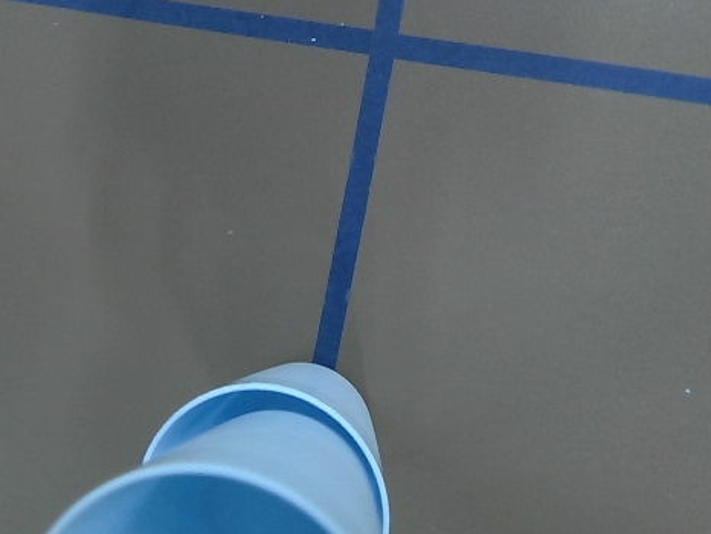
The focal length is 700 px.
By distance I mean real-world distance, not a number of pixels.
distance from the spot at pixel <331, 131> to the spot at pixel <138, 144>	8 centimeters.
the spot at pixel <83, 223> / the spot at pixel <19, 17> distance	9 centimeters.
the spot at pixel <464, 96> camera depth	28 centimeters.
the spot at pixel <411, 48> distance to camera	28 centimeters.
